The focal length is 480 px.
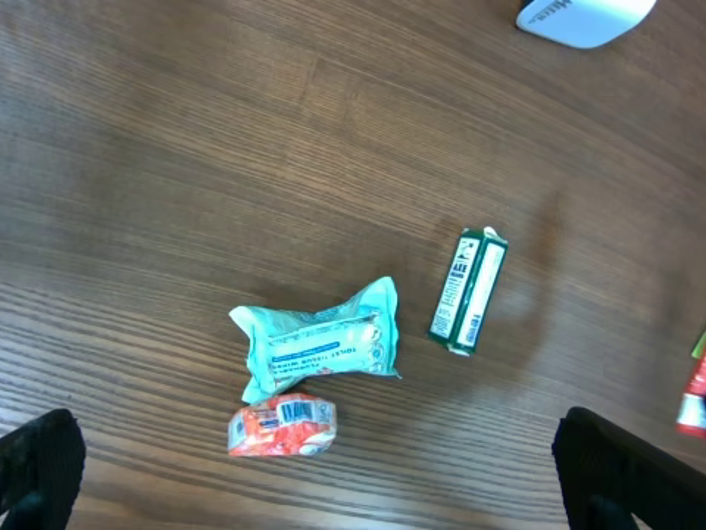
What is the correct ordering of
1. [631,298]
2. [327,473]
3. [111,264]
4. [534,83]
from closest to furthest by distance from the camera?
[111,264]
[327,473]
[534,83]
[631,298]

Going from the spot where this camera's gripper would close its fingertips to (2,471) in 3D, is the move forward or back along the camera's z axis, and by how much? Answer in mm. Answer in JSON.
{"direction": "back", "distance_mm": 26}

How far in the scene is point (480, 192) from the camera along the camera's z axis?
41.2cm

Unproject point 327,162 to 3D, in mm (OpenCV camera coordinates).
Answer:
(-20, -78, 365)

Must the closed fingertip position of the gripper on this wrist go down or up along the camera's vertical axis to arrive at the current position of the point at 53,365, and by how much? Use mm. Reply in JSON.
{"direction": "down", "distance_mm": 36}

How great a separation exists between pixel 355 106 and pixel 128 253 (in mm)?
199

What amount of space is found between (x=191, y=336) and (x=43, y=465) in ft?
0.897

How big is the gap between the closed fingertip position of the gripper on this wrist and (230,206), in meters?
0.273

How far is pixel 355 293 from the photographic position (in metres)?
0.384

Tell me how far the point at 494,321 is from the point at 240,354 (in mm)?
224

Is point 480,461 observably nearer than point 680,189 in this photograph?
Yes

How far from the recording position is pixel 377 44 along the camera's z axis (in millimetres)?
368

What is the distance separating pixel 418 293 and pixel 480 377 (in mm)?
101

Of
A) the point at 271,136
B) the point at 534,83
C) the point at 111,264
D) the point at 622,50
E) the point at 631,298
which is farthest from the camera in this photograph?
the point at 631,298

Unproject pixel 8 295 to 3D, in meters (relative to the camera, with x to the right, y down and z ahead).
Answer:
(-0.229, 0.020, 0.301)

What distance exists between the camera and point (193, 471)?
355 millimetres

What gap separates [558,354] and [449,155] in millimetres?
216

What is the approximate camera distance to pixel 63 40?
0.296 metres

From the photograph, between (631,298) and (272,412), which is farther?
(631,298)

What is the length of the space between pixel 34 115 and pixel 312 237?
204mm

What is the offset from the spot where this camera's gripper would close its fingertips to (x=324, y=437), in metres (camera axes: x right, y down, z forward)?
(-0.014, 0.088, 0.241)

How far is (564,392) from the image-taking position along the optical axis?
18.40 inches

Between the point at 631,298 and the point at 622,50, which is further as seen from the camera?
the point at 631,298

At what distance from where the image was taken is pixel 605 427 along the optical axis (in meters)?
0.085

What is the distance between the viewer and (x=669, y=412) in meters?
0.518

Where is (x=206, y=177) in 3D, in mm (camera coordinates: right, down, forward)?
(-105, -63, 336)

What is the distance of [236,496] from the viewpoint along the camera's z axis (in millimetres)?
368
